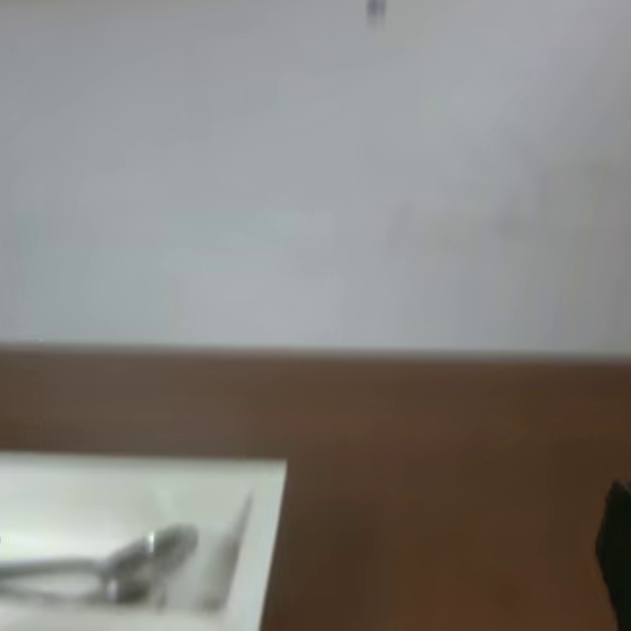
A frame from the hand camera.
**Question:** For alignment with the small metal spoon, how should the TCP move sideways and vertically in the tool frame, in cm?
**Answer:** left by 9.4 cm and down by 24.9 cm

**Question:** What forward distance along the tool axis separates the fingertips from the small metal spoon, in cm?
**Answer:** 20.2 cm

